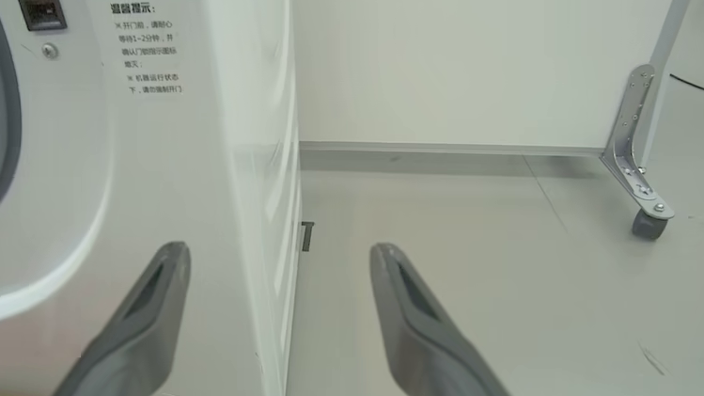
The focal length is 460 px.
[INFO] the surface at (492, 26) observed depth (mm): 780
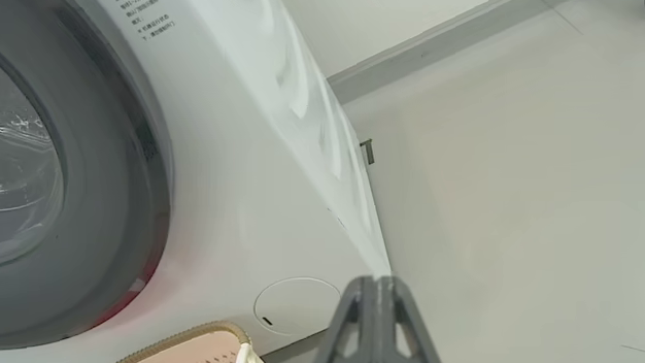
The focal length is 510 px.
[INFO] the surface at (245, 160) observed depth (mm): 480
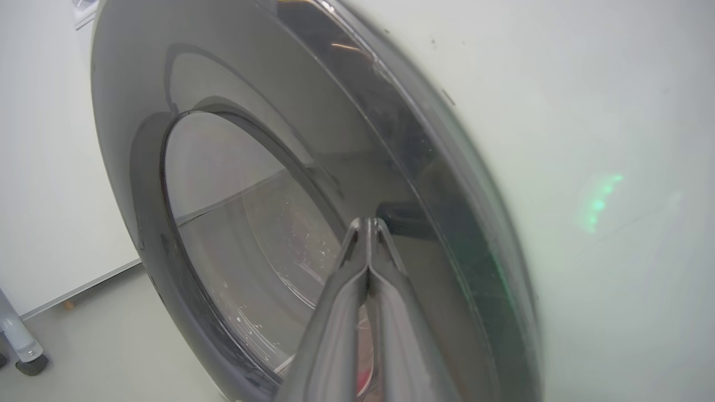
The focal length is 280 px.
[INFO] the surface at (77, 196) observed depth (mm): 737
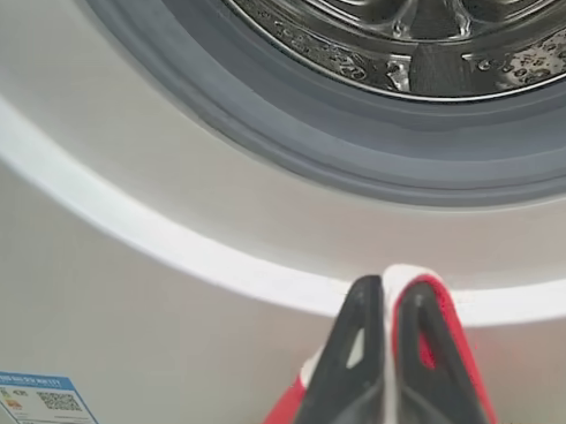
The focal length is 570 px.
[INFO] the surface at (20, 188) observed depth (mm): 280
